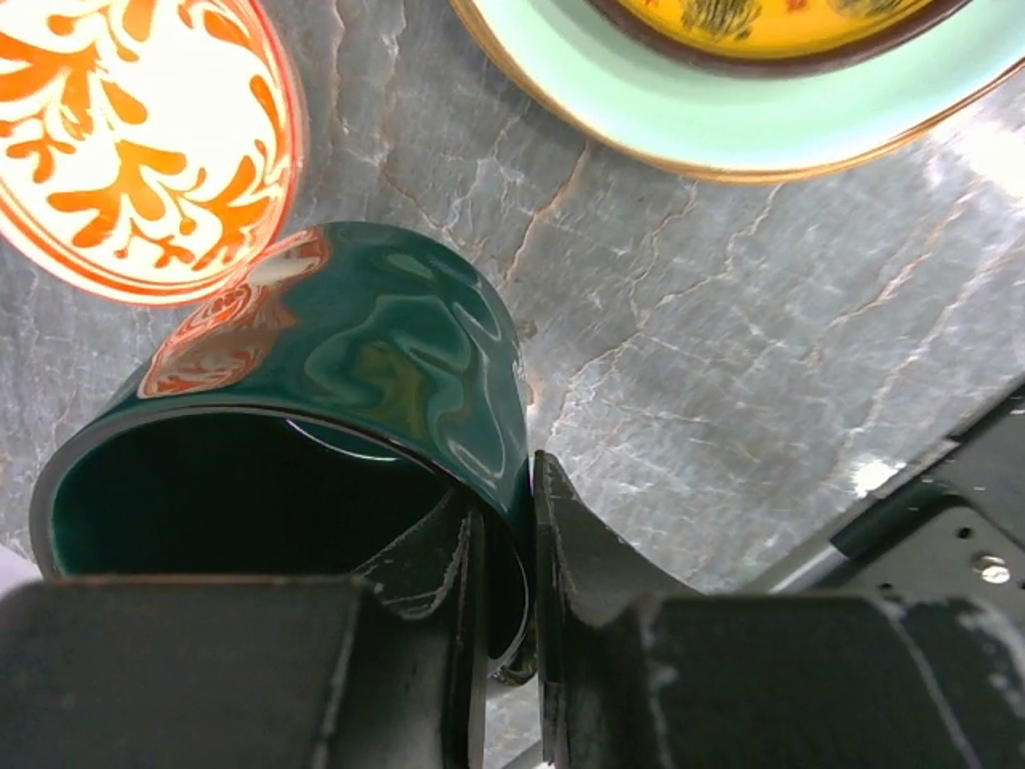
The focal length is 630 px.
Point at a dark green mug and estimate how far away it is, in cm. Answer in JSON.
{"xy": [340, 391], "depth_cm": 9.8}
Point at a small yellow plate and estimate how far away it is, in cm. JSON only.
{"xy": [771, 39], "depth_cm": 17.4}
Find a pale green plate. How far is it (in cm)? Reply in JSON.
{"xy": [692, 120], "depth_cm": 18.3}
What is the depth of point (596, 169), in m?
0.226
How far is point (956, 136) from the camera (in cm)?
20.8
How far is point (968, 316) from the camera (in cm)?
23.2
